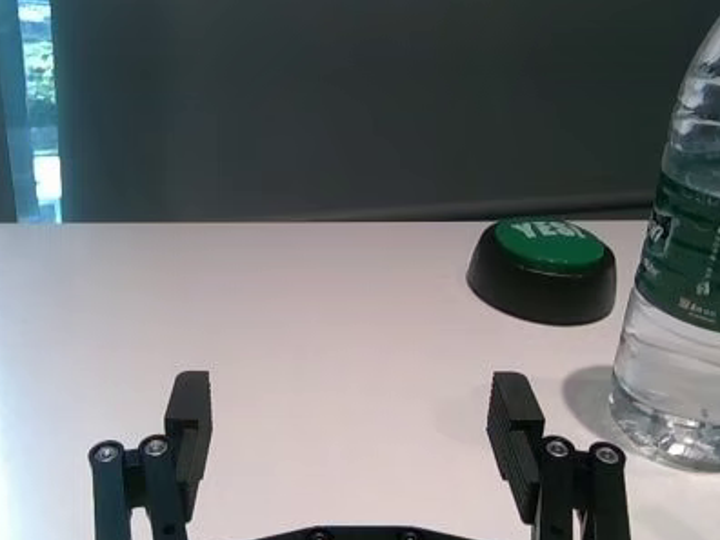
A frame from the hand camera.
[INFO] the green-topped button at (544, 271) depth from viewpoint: 15.6 inches.
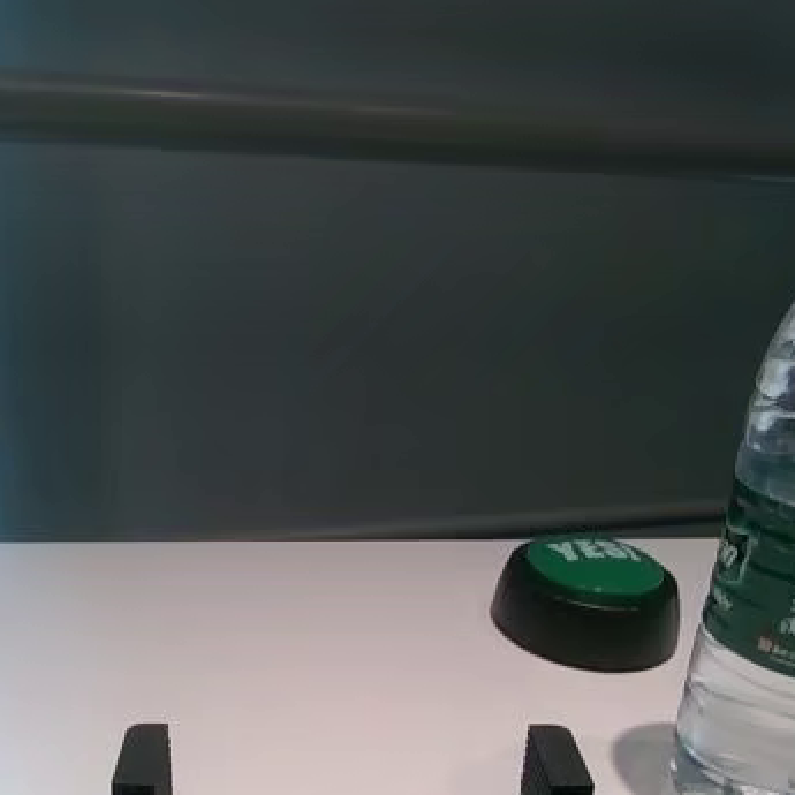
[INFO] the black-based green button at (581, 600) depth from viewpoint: 15.7 inches.
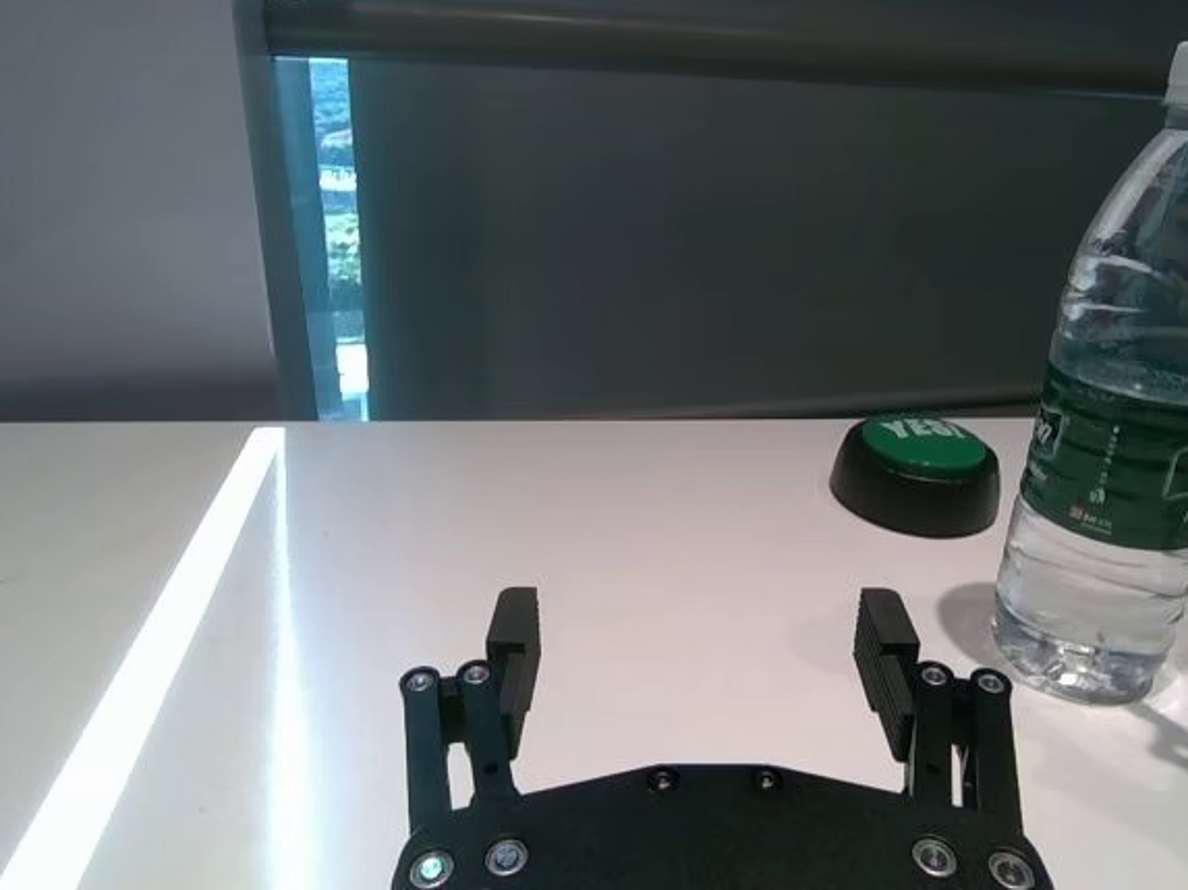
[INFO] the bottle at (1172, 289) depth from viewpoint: 9.7 inches.
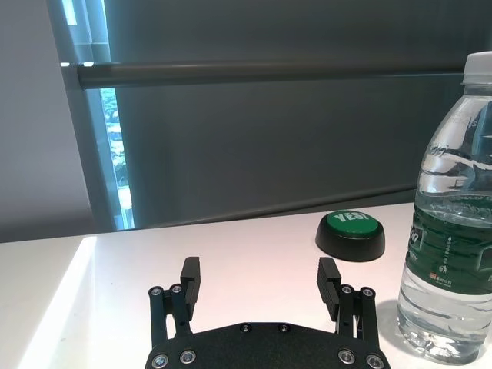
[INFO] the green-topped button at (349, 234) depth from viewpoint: 14.3 inches.
